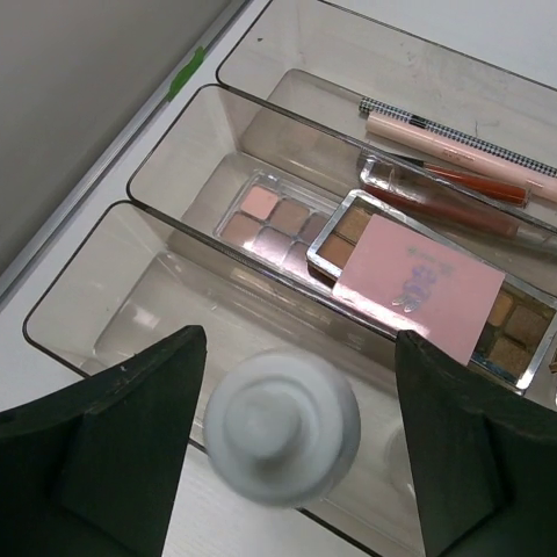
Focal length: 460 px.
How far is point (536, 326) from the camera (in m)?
0.23
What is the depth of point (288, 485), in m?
0.10
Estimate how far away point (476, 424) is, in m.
0.07
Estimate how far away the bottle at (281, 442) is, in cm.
10.4
